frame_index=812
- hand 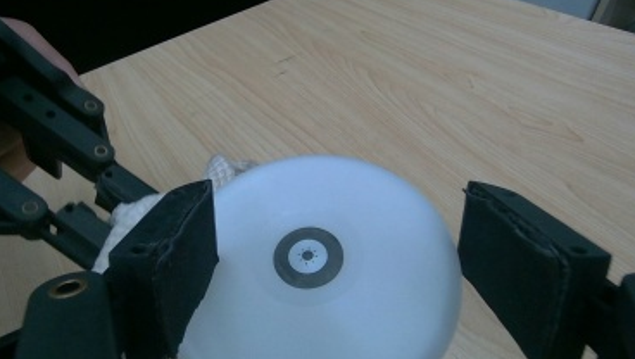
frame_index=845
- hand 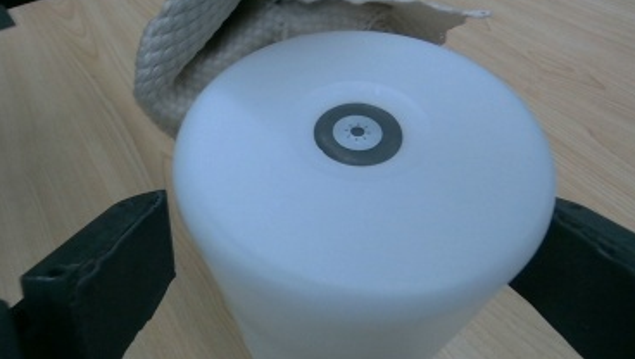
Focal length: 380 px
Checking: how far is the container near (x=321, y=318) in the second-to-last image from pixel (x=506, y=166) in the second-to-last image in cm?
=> 24.6 centimeters
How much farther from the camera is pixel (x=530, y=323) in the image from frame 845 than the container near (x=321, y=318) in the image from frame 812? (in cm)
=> 9.4 centimeters
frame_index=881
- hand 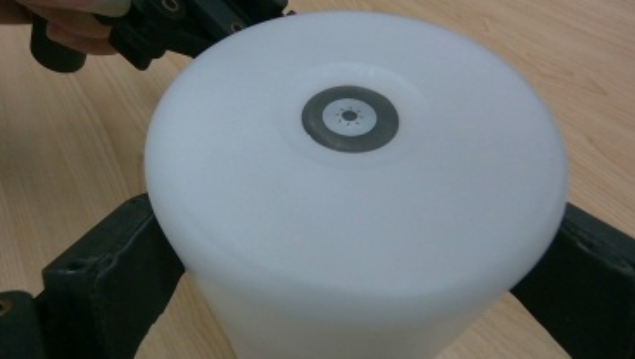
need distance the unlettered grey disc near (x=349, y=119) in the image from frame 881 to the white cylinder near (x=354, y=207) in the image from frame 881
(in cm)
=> 1.8 centimeters
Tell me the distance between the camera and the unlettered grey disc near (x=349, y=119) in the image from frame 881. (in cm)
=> 7.0 centimeters
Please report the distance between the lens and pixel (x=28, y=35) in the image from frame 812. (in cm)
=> 16.2 centimeters
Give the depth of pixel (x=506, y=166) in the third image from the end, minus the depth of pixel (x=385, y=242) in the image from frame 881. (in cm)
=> 22.3 centimeters
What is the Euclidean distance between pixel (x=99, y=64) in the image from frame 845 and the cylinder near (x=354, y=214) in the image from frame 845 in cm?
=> 32.1 centimeters
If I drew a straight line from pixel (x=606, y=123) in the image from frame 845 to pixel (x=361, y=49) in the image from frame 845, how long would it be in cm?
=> 25.1 centimeters
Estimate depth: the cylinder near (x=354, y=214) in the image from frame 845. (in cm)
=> 5.9 centimeters
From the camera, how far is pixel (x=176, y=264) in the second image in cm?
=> 19.3 centimeters
